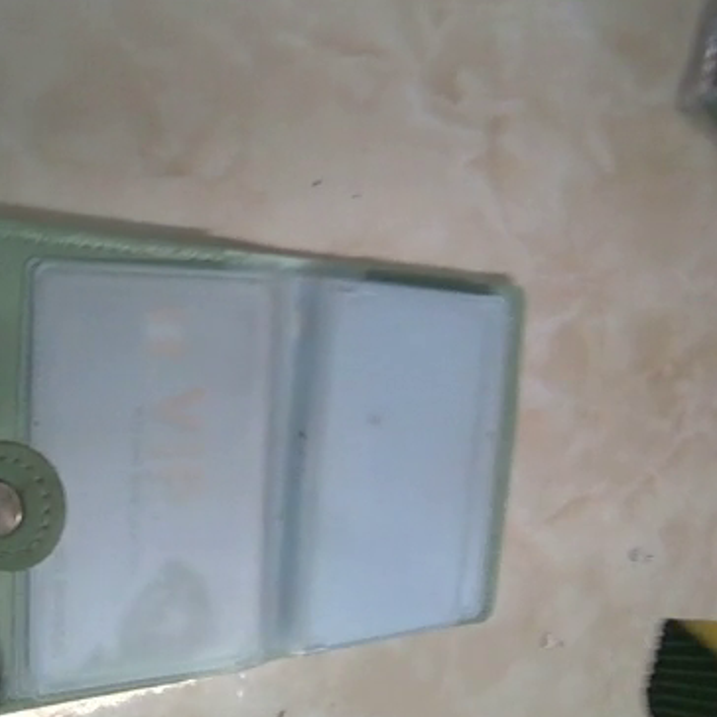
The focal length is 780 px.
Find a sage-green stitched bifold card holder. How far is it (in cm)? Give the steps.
Location: (205, 457)
Edge pixels: (162, 681), (211, 243)
Size in the image = √((211 - 162)² + (681 - 243)²) = 441 px
Actual size ≈ 10.4 cm
Depth = focal length · actual size / size in the image = 780 · 10.4 / 441 = 18.4 cm
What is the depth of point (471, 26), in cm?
21.8
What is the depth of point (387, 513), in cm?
21.0
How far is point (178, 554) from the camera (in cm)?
18.0
